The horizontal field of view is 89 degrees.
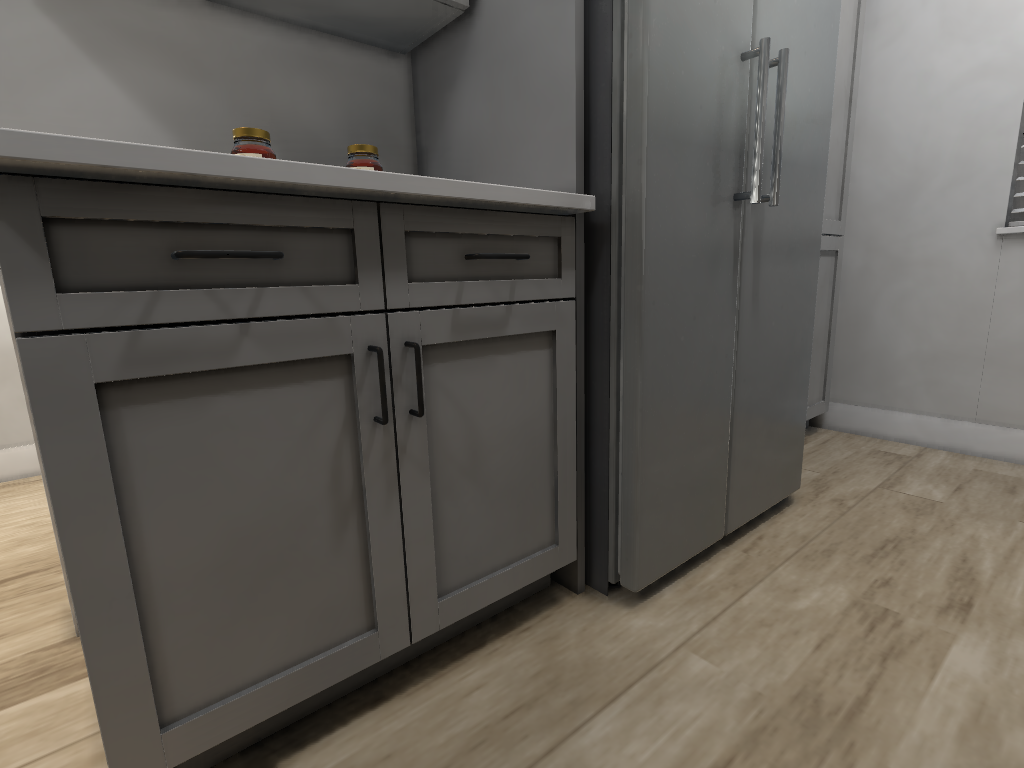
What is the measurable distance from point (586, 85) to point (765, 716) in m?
1.241

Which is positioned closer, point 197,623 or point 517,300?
point 197,623

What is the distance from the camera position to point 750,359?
1391mm

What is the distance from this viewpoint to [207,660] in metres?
0.738

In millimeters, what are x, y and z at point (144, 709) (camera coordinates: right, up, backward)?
(-483, -428, -686)

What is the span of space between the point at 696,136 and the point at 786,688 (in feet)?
3.613

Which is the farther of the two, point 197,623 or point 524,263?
point 524,263

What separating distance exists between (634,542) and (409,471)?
22.35 inches

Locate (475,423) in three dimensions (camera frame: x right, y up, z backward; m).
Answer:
(-0.069, -0.075, -0.986)

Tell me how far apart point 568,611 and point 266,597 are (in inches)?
27.00

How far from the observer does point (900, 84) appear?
2.130 meters

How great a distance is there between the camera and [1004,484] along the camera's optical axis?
6.007ft

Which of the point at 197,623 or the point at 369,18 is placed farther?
the point at 369,18

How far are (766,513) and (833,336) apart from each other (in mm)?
1165

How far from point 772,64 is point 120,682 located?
1.661 m

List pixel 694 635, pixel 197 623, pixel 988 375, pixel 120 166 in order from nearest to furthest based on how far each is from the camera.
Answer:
pixel 120 166, pixel 197 623, pixel 694 635, pixel 988 375

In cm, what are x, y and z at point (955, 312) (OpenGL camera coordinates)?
(178.6, 28.8, -210.2)

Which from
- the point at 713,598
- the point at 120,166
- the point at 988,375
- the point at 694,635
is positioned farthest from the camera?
the point at 988,375

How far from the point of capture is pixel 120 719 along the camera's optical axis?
67.0cm

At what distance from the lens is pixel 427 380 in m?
0.907

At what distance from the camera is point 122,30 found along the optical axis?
1.076 m

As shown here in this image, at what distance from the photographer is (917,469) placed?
6.529 feet

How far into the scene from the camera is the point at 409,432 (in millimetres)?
885
